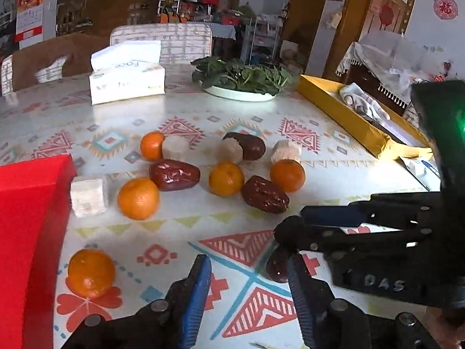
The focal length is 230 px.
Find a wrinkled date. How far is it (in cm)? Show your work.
Pixel: (260, 193)
Edges: (243, 185), (287, 206)
Size in pixels = sqrt((287 - 243)**2 + (206 - 185)**2) = 49 px
Actual size ~ 4.4 cm
Depth = focal length * actual size / size in pixels = 230 * 4.4 / 49 = 20.7 cm
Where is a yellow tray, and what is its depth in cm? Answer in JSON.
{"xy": [315, 89], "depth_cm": 47.1}
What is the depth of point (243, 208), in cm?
21.6
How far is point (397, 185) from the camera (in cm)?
31.0
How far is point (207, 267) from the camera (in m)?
0.118
